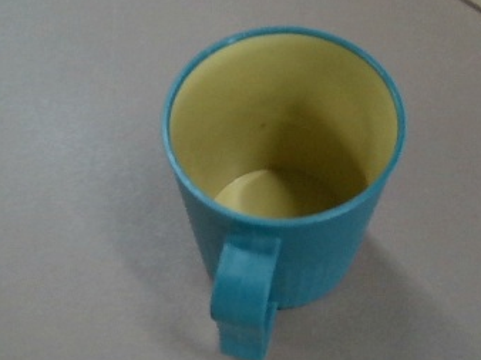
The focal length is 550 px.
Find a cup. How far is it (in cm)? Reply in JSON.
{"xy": [285, 124], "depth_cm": 24.5}
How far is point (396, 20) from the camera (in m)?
0.337
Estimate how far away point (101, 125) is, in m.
0.303
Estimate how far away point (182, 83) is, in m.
0.194
